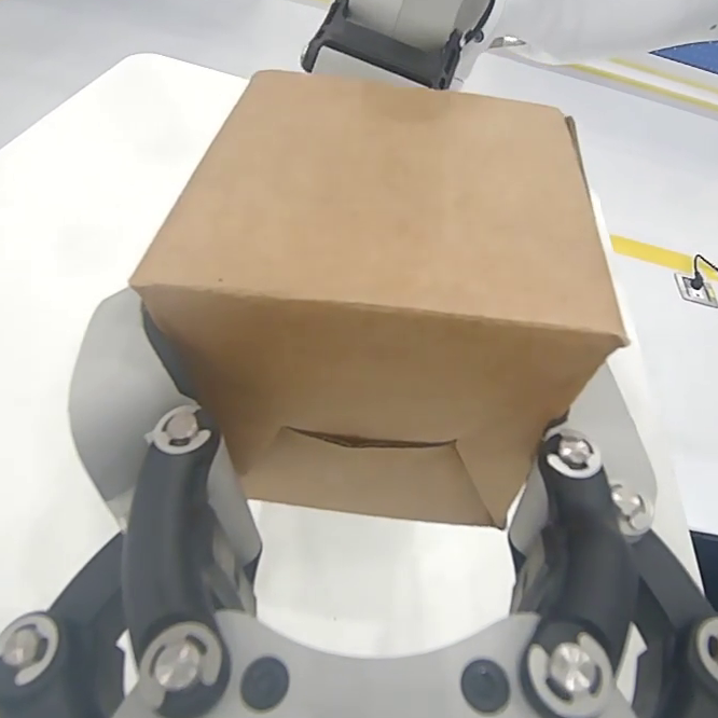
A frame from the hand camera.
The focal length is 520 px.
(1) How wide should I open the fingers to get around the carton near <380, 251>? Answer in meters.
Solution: Approximately 0.081m
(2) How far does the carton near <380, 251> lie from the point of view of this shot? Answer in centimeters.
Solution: Approximately 8.9cm
